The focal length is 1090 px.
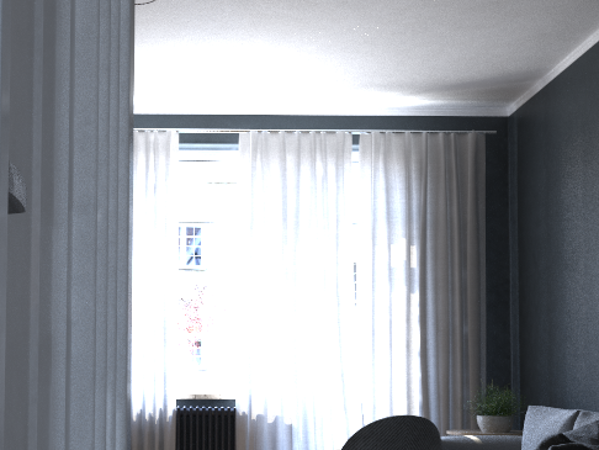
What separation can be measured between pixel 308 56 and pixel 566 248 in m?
2.05

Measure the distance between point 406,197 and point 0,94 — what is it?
7756mm

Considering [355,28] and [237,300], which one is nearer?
[355,28]

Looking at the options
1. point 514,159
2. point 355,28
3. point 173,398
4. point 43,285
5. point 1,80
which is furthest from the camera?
point 514,159

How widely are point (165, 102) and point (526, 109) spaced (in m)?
2.62

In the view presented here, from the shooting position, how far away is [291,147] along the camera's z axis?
8.17 metres

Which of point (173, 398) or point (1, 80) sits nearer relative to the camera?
point (1, 80)

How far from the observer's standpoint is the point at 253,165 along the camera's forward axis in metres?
8.08

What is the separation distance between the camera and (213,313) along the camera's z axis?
8338mm

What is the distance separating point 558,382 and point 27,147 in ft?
21.1

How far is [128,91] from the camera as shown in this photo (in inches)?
57.9

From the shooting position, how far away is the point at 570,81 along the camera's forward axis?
23.5 feet

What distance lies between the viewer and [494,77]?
7637 millimetres

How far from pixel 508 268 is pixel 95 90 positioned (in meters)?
7.21

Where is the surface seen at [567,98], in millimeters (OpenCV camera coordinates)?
(1698, -800, 7217)

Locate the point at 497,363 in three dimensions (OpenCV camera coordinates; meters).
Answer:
(1.47, 1.04, 8.27)

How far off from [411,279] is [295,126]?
146 centimetres

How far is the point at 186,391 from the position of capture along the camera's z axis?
8.00 meters

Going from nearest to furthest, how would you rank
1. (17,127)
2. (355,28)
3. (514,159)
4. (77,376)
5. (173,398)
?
1. (17,127)
2. (77,376)
3. (355,28)
4. (173,398)
5. (514,159)

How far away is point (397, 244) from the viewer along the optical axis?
319 inches

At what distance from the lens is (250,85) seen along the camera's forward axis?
305 inches

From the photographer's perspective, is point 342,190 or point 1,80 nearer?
point 1,80

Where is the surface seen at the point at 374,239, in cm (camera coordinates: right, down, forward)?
(54, 11, 809)
